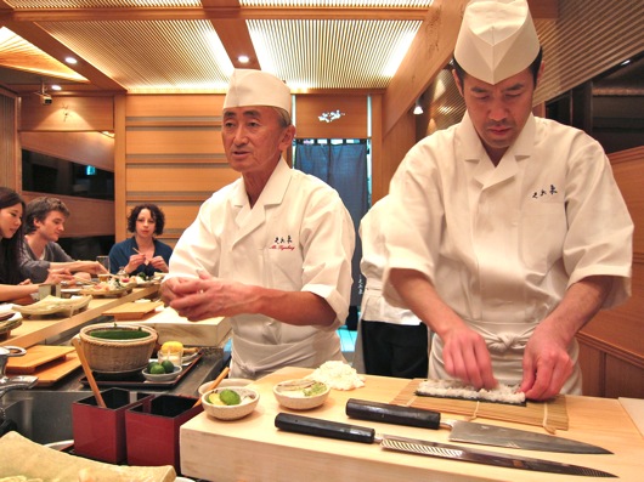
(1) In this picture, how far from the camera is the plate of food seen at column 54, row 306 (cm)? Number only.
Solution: 240.6
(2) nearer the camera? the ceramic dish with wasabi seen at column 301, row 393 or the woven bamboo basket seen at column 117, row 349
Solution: ceramic dish with wasabi
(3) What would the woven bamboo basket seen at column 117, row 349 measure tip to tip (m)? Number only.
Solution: 0.174
